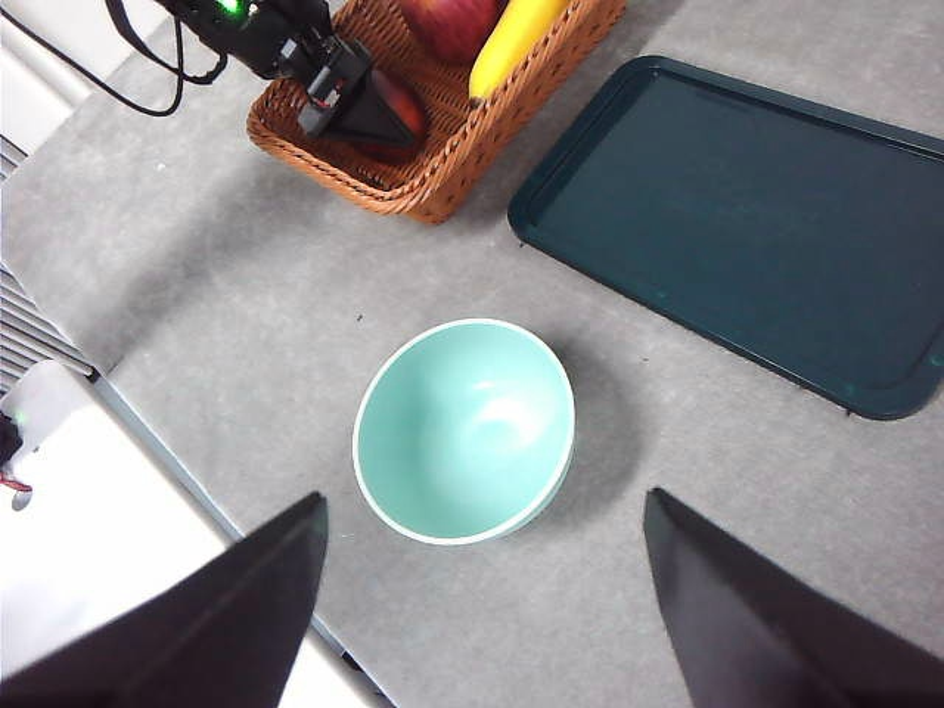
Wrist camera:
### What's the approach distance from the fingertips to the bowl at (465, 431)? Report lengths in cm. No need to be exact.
24 centimetres

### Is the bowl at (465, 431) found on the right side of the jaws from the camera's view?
no

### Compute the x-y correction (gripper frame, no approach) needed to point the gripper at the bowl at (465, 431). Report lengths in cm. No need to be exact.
left: 1 centimetre / down: 11 centimetres

